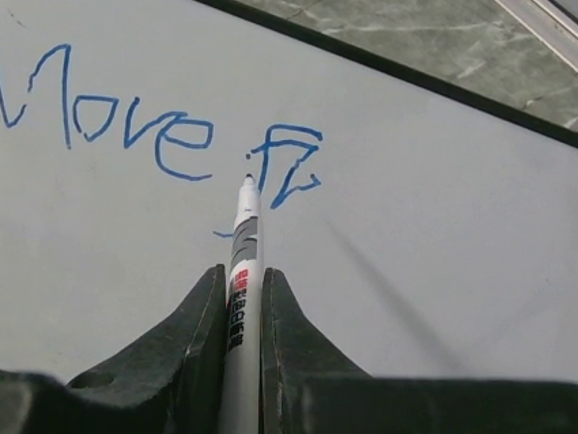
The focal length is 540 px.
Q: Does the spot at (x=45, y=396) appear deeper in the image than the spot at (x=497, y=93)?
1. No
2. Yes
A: 1
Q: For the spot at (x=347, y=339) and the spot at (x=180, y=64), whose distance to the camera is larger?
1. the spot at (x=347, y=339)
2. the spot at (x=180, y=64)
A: 1
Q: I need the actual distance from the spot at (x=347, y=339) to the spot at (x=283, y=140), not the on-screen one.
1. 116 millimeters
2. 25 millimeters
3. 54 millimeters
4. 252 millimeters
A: 1
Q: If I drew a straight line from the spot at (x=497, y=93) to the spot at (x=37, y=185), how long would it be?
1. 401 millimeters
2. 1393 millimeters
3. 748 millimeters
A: 1
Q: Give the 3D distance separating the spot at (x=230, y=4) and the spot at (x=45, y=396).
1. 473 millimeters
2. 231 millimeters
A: 2
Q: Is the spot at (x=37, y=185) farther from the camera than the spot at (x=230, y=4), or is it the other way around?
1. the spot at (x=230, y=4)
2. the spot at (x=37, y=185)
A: 2
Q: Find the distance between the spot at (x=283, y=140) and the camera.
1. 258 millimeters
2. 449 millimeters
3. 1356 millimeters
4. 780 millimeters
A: 1
